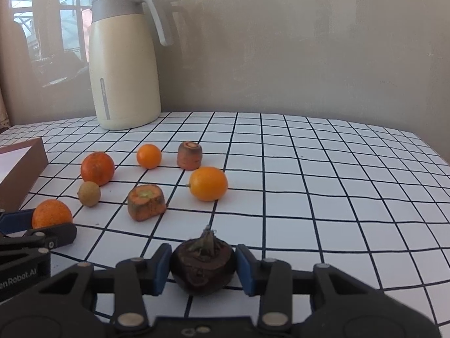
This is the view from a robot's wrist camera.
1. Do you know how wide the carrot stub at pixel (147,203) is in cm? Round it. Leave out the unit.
3
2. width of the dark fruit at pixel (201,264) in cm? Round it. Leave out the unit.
4
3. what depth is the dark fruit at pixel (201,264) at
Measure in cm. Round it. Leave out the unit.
13
